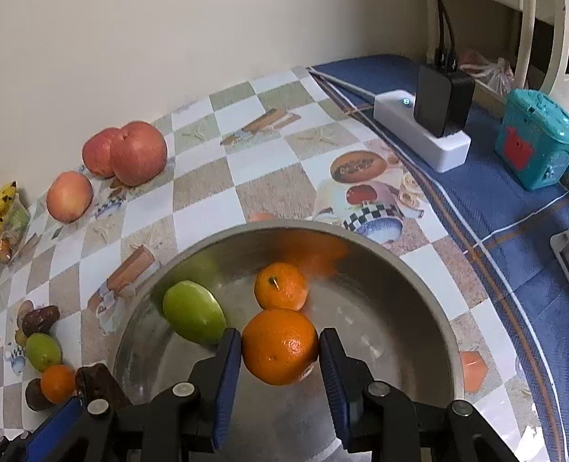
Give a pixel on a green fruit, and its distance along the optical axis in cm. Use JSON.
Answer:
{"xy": [193, 312], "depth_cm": 17.5}

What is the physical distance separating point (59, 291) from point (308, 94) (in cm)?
40.2

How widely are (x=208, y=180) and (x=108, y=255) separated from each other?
13.3cm

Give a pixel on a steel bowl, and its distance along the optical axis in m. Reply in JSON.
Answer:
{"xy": [417, 296], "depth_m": 0.154}

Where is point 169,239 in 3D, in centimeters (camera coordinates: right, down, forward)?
(-10.5, 0.6, 24.8)

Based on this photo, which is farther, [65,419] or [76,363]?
[76,363]

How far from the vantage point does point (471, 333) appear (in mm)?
155

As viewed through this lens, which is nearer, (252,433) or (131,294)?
(252,433)

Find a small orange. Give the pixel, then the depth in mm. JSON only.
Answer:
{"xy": [280, 285], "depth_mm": 178}

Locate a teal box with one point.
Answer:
(533,145)

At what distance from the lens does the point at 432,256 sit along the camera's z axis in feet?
0.642

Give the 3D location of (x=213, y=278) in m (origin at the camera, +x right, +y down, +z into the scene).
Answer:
(-0.054, 0.036, 0.211)

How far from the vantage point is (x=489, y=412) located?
0.398ft

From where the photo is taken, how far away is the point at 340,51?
1.372 feet

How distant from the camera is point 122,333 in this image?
0.174 m

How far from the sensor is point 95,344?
207mm

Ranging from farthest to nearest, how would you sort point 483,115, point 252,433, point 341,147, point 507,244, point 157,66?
point 157,66, point 483,115, point 341,147, point 507,244, point 252,433

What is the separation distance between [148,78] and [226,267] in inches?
13.84

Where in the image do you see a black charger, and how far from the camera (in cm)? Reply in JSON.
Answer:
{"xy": [432, 130], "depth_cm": 23.4}

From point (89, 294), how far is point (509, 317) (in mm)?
376

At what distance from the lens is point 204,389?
7.7 cm

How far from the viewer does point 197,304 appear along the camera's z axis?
17.6cm
